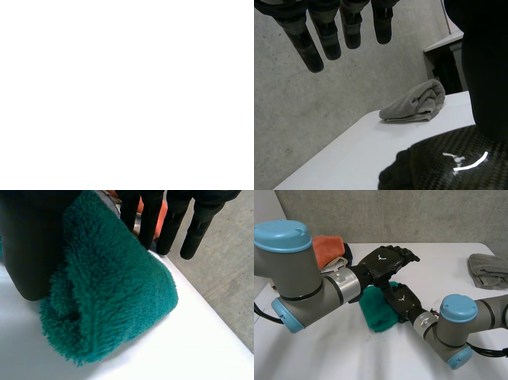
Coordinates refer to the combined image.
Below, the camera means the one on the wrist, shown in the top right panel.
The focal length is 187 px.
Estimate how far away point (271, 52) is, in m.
0.63
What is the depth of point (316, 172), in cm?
55.7
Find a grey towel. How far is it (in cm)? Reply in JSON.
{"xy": [415, 107], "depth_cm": 57.5}
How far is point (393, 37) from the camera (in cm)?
130.0
